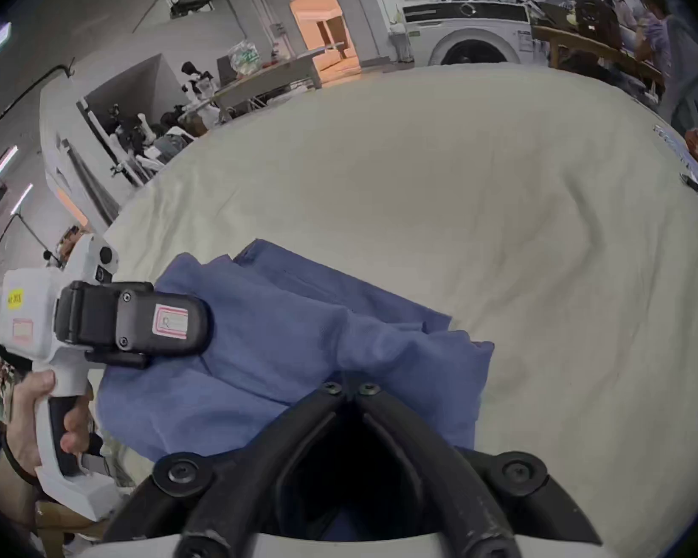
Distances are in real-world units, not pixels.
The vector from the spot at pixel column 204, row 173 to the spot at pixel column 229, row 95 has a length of 958 millimetres.
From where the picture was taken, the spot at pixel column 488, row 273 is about 134 millimetres away.
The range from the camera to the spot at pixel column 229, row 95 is 946 millimetres.
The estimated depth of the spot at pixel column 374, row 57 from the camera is 3813 millimetres.
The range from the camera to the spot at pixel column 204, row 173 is 444 millimetres.
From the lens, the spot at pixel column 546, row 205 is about 140 millimetres away.
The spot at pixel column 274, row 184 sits 276 millimetres from the camera.
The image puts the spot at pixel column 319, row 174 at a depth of 254 millimetres.
